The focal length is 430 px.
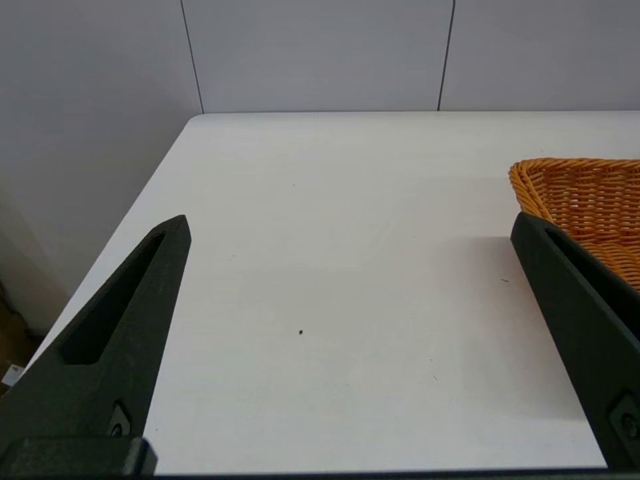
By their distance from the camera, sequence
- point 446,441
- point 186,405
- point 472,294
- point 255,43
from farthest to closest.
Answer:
point 255,43 → point 472,294 → point 186,405 → point 446,441

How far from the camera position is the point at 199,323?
14.77 inches

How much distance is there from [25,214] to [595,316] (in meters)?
1.033

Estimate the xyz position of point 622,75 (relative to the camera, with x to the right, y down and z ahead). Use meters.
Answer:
(0.480, -0.262, 0.674)

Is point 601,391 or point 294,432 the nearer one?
point 601,391

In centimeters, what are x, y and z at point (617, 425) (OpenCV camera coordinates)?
(5.5, 3.4, 7.8)

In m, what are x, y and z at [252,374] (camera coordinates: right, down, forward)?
(-0.053, 0.105, 0.334)

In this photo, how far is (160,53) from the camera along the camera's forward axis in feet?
2.186

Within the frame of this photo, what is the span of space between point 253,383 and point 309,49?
20.53 inches

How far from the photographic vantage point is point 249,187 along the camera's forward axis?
0.544 metres

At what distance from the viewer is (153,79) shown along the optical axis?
69.3 centimetres

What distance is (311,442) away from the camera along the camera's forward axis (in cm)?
29.1

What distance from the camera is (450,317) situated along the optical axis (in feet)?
1.226

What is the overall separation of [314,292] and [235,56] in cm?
44.4

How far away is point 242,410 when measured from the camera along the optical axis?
31.1cm

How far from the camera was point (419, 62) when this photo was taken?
2.188 feet

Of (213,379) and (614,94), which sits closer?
(213,379)

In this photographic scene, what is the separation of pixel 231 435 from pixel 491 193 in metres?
0.405

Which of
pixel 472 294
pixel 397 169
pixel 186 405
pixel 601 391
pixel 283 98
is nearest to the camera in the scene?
pixel 601 391

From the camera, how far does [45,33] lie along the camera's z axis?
64.9cm

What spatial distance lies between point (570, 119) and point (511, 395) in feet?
1.817

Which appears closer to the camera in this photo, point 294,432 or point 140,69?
point 294,432

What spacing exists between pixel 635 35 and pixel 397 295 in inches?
23.17
